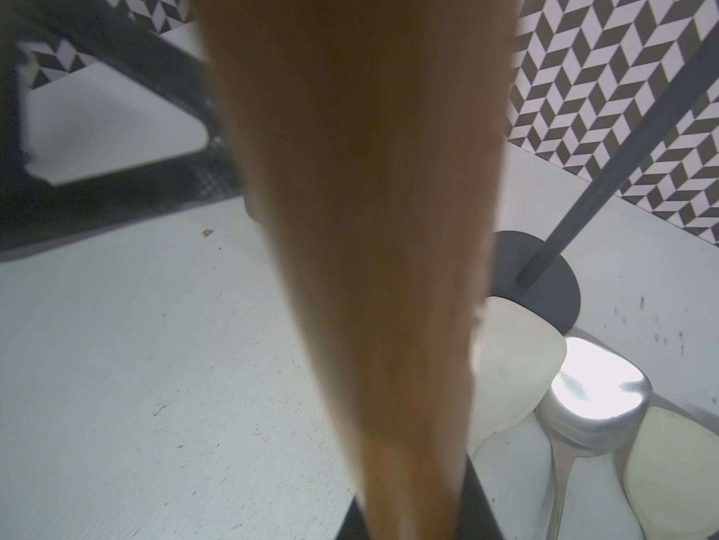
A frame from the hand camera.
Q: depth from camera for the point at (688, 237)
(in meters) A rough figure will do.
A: ~0.40 m.
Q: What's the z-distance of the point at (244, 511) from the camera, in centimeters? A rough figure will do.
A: ~24 cm.
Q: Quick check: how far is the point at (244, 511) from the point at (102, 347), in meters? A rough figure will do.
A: ~0.19 m.
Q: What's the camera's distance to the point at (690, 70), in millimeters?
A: ~146 mm.
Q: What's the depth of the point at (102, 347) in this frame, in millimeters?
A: ~292 mm.
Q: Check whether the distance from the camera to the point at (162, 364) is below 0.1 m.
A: No.
